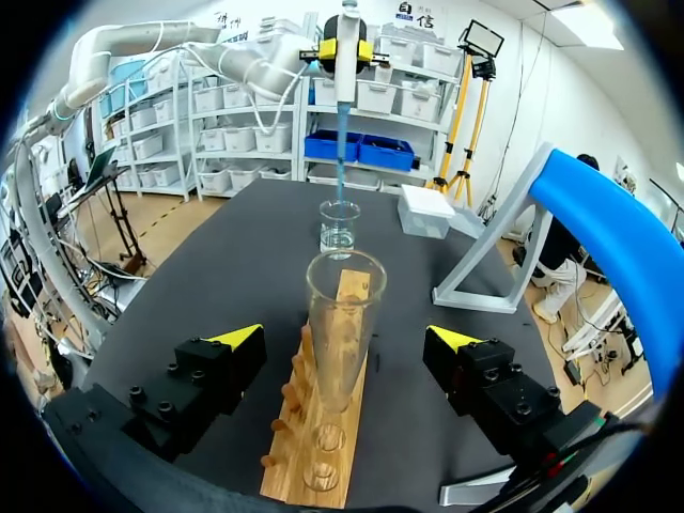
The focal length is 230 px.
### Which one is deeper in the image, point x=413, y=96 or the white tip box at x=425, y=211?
Point x=413, y=96.

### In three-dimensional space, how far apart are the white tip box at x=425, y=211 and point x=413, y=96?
~53.8 inches.

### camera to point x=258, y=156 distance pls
~67.8 inches.

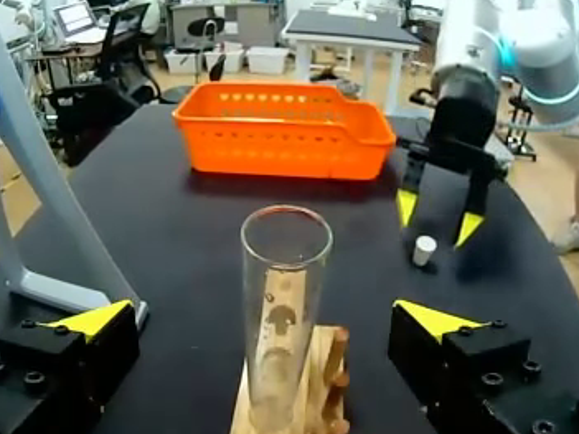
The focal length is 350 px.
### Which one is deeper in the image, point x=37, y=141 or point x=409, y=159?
Point x=409, y=159.

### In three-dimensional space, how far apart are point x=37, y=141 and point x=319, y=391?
~10.1 inches.

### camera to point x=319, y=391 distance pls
~9.2 inches.

